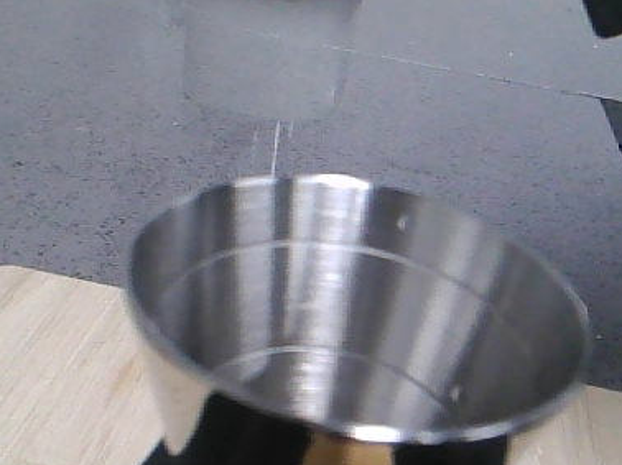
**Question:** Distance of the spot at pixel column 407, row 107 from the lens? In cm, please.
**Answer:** 62.9

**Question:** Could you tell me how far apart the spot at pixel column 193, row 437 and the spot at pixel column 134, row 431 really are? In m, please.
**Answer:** 0.195

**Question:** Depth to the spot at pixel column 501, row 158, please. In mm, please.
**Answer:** 561

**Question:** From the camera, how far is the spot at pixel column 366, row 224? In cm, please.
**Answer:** 10.8

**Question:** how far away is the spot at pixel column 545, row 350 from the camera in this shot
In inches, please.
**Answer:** 3.6

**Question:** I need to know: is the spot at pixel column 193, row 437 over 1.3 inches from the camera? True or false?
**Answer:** True

